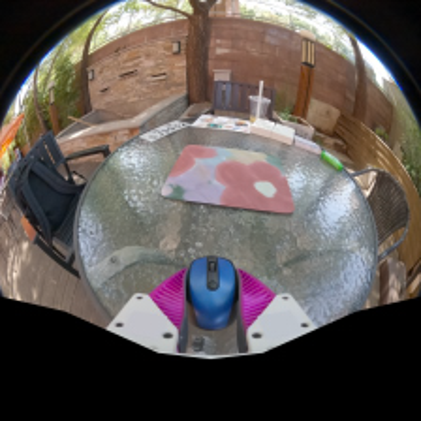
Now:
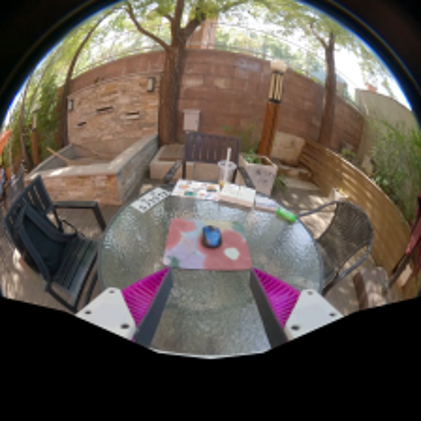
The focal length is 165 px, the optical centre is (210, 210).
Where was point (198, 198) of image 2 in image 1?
[223, 129]
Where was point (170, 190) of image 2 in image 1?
[189, 122]
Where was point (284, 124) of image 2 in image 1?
[319, 93]
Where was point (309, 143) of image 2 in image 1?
[344, 115]
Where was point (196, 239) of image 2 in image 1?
[215, 167]
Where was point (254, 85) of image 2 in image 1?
[286, 51]
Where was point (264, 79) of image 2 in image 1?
[295, 47]
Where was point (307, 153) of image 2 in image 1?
[342, 124]
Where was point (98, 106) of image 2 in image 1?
[121, 71]
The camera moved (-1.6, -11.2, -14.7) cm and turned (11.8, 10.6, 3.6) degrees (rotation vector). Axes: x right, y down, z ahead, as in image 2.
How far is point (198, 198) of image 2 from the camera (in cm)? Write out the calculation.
Match in image 1: (223, 129)
Lens distortion: too large to triangulate
Depth ~ 70.8 cm
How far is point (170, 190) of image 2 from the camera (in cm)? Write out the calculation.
Match in image 1: (189, 122)
Lens distortion: too large to triangulate
Depth ~ 73.7 cm
